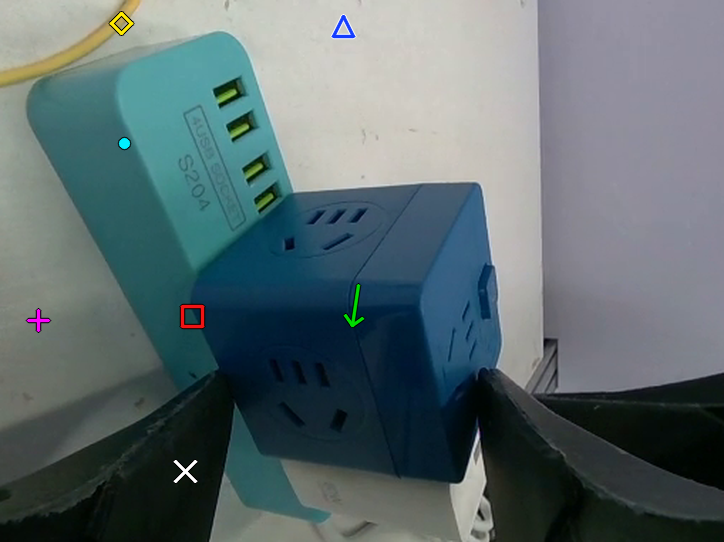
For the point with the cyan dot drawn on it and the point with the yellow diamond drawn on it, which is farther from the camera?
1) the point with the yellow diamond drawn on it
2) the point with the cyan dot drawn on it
1)

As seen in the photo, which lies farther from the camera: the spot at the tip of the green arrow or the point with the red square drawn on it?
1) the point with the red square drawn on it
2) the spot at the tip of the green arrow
1)

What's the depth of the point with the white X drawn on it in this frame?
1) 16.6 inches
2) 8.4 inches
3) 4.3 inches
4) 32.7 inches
3)

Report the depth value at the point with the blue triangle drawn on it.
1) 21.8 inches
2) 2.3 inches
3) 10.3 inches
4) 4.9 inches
3)

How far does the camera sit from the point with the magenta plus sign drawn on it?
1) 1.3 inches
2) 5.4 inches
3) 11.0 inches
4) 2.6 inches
2)

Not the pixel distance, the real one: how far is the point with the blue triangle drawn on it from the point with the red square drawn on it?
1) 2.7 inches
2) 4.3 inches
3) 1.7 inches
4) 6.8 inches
4)

